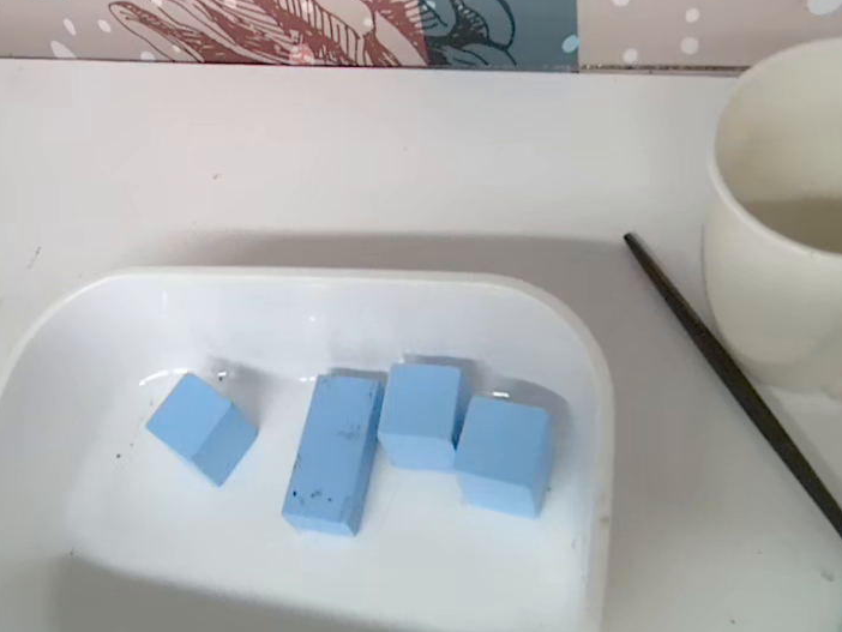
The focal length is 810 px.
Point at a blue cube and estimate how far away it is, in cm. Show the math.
Position in the image: (504, 456)
Opposite edges: (492, 508), (517, 401)
Span in pixels = sqrt((517 - 492)^2 + (508 - 401)^2) = 110 px
Actual span ≈ 3.8 cm
Distance from the camera = focal length * actual span / span in pixels = 810 * 3.8 / 110 = 28.0 cm
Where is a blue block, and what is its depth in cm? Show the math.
Position in the image: (344, 401)
Opposite edges: (319, 530), (351, 376)
Span in pixels = sqrt((351 - 319)^2 + (530 - 376)^2) = 157 px
Actual span ≈ 6.3 cm
Distance from the camera = focal length * actual span / span in pixels = 810 * 6.3 / 157 = 32.5 cm
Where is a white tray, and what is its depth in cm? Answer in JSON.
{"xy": [128, 601], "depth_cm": 34.2}
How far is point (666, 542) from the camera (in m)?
0.294
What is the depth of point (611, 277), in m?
0.354
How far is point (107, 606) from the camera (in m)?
0.344
